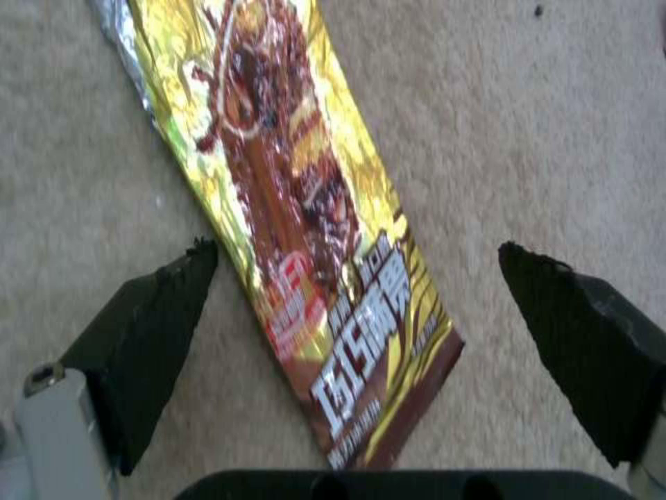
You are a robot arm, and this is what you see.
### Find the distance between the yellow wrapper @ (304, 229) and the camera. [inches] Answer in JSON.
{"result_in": 4.8}

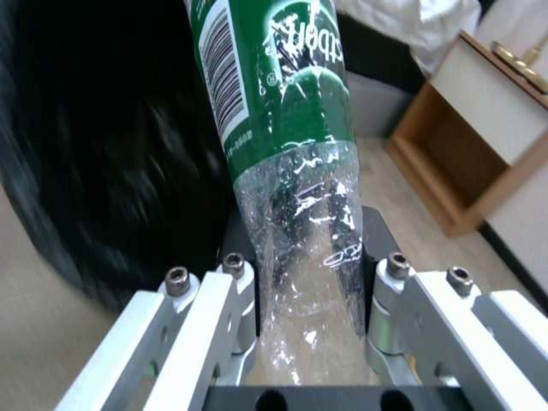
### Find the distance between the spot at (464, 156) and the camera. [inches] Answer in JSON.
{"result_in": 50.7}

